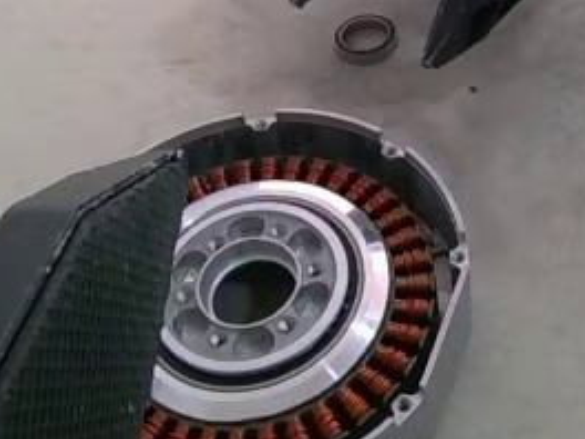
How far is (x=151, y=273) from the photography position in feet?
0.323

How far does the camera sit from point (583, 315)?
0.201m

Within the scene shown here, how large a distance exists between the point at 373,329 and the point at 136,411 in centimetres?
9.2

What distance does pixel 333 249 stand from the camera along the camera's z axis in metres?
0.192

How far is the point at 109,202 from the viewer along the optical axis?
0.087 meters

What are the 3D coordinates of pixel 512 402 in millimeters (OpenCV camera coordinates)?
(49, 40, 193)

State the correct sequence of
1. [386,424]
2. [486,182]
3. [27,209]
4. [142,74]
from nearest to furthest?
1. [27,209]
2. [386,424]
3. [486,182]
4. [142,74]

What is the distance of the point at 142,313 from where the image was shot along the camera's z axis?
0.095 meters

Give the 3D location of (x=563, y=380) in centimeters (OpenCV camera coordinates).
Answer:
(6.1, 3.6, 19.3)

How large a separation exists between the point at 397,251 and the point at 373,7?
115 mm

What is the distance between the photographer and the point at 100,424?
8.3 centimetres

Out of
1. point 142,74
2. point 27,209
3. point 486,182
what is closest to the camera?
point 27,209

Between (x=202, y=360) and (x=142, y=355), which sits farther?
(x=202, y=360)

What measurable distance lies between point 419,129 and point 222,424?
10.6 cm

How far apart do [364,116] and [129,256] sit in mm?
168

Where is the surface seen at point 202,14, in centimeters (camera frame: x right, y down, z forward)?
(-3.0, -6.9, 29.3)

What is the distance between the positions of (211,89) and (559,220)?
4.47 inches

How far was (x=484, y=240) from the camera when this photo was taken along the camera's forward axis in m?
0.219

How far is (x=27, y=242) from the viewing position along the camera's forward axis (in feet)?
0.255

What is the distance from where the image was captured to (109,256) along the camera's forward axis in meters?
0.084

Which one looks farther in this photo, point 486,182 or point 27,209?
point 486,182

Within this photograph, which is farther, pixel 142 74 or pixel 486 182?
pixel 142 74

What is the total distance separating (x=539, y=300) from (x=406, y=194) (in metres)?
0.041
